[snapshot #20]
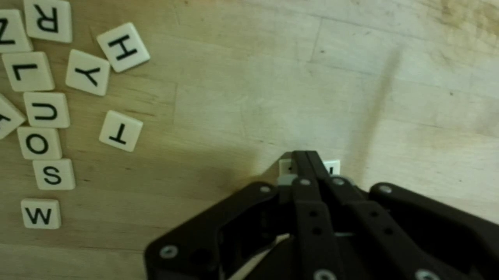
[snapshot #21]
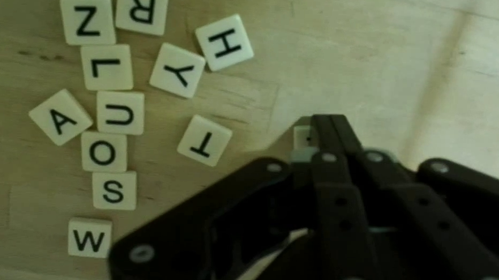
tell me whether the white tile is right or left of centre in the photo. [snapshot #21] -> left
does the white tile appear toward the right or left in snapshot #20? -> left
